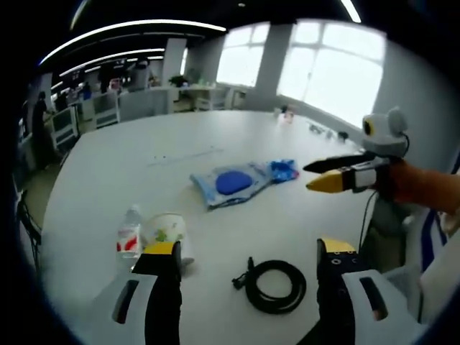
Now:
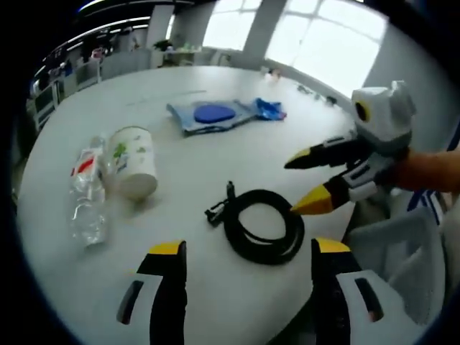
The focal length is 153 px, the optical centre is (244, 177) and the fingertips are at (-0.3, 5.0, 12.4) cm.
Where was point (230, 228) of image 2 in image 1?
[250, 292]
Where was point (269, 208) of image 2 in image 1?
[279, 272]
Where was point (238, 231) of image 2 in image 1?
[255, 293]
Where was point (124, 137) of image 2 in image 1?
[163, 224]
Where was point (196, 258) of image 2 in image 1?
[223, 315]
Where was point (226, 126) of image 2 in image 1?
[245, 197]
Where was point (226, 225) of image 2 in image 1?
[246, 288]
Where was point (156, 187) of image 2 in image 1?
[192, 262]
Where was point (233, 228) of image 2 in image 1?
[252, 292]
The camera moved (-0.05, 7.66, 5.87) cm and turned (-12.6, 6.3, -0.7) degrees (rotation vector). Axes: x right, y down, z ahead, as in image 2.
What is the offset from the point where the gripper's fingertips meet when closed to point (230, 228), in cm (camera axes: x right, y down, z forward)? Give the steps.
Match in image 1: (250, 292)
Lens distortion: too large to triangulate
Depth by eye ≈ 16.9 cm
Right of the camera ≈ -1.6 cm
Down from the camera ≈ 5.9 cm
Offset = (right, down, depth) - fingertips = (-1.6, 5.9, 16.9) - (-0.3, 5.0, 12.4) = (-1.3, 0.9, 4.5) cm
Between the fingers? no
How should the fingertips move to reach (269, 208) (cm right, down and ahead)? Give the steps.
Match in image 1: (279, 272)
Lens distortion: too large to triangulate
Depth by eye ≈ 21.5 cm
Right of the camera = (x - centre x) * depth / focal length = (269 - 244) * 21.5 / 153 = 3.5 cm
Down from the camera = (y - centre y) * depth / focal length = (208 - 177) * 21.5 / 153 = 4.4 cm
Offset = (right, down, depth) - fingertips = (3.5, 4.4, 21.5) - (-0.3, 5.0, 12.4) = (3.8, -0.6, 9.1) cm
Between the fingers? no
